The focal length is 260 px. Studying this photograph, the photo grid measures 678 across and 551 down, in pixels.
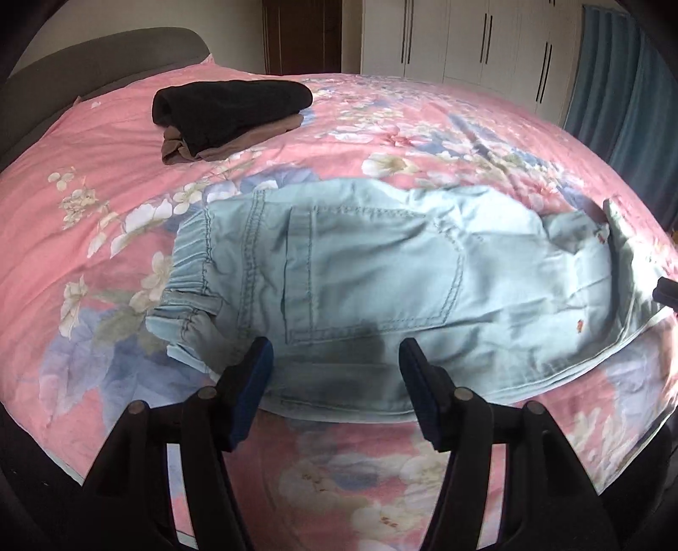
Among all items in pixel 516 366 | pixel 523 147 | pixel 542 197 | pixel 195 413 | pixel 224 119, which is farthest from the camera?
pixel 523 147

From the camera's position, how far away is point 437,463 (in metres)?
0.098

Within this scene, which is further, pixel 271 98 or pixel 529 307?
pixel 271 98

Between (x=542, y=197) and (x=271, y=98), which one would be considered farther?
(x=271, y=98)

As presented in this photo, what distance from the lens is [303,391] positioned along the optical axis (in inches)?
4.68

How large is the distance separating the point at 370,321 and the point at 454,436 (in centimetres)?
8.1

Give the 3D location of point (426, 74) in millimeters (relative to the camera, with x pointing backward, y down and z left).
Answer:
(-1742, -1846, -792)

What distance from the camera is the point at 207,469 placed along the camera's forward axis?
0.138ft

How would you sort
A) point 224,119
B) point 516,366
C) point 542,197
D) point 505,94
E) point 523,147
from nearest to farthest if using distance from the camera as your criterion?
1. point 516,366
2. point 542,197
3. point 224,119
4. point 523,147
5. point 505,94

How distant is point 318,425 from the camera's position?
0.114m

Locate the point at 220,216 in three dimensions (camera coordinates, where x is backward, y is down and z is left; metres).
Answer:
(-0.159, -0.040, 0.081)

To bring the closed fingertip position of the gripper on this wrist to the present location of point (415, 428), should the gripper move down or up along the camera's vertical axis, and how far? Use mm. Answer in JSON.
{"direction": "down", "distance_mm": 42}

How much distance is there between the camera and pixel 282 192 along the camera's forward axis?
7.14 inches

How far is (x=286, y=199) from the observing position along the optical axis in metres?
0.178

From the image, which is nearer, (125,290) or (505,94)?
(125,290)

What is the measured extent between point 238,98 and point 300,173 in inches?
8.86

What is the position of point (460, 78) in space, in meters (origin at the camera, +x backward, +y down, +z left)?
(-1.706, -1.858, -1.130)

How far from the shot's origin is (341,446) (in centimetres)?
10.7

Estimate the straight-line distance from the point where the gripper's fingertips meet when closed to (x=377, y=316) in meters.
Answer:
0.025

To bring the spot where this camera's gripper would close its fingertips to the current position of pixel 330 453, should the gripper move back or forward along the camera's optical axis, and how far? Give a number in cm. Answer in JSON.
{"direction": "back", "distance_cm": 2.6}

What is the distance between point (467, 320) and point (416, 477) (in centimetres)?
9.4

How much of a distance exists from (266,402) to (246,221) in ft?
0.362

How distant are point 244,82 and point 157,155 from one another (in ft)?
0.706

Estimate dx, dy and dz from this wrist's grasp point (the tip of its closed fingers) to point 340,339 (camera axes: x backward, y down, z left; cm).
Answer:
(-0.1, -0.2, -0.1)

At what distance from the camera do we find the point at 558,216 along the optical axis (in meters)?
0.227

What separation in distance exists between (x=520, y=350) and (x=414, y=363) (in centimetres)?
9.6

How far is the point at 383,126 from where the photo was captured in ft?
1.334
